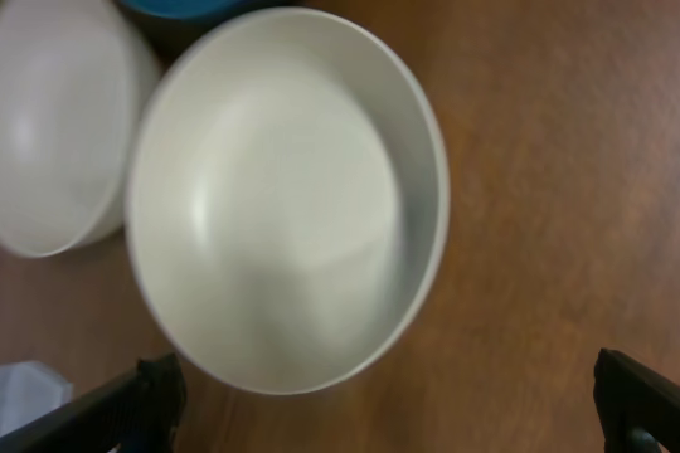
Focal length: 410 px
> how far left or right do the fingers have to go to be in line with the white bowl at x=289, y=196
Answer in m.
left by 0.06
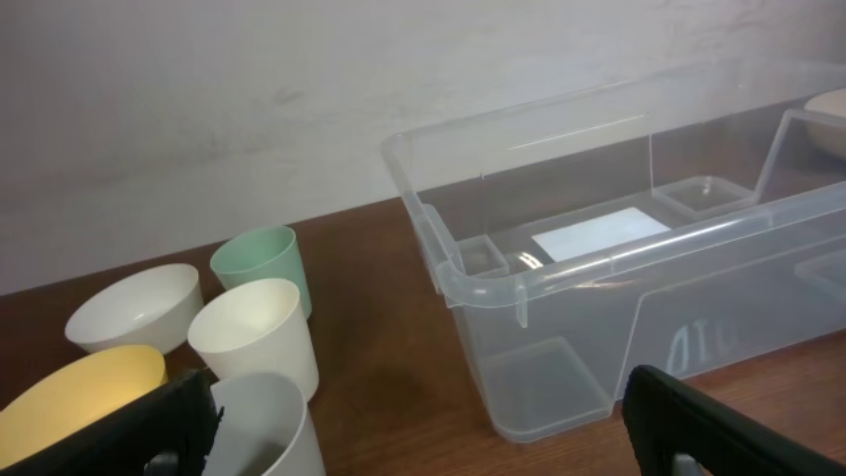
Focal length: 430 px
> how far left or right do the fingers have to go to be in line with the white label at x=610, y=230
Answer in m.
right by 0.19
